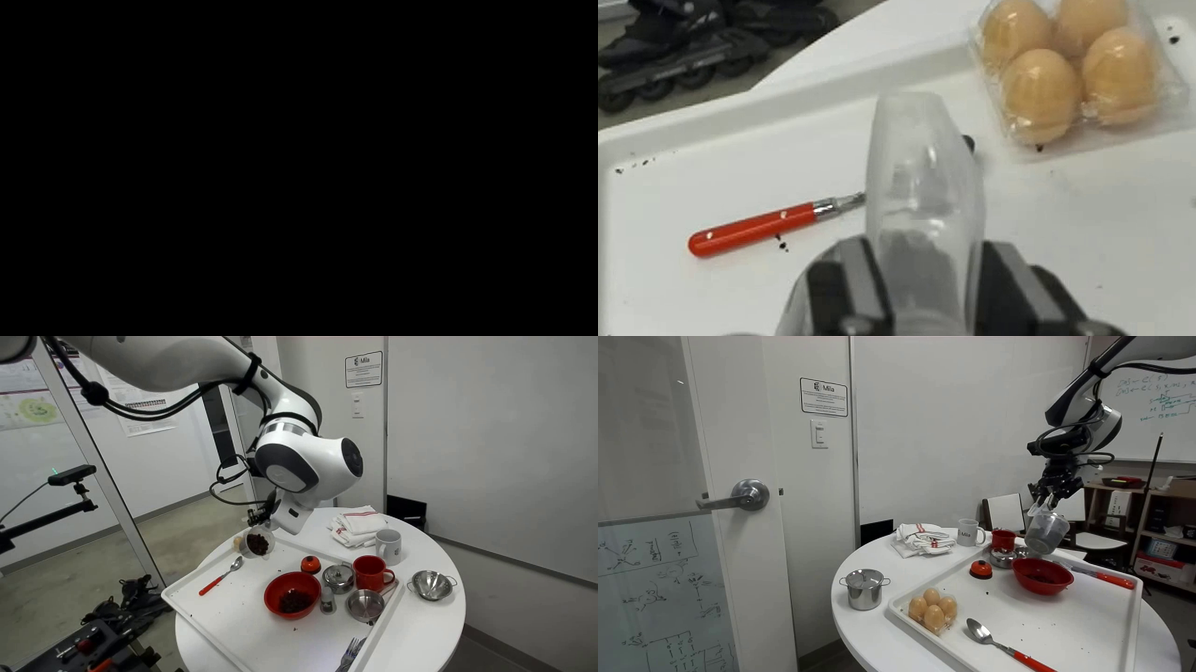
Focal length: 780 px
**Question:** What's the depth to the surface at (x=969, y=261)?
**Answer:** ~0.172 m.

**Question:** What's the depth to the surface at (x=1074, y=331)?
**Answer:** ~0.134 m.

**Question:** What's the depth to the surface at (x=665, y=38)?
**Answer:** ~1.664 m.

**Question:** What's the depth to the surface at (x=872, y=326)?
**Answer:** ~0.129 m.

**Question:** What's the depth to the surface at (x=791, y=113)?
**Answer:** ~0.559 m.

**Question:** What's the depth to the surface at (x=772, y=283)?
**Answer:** ~0.482 m.

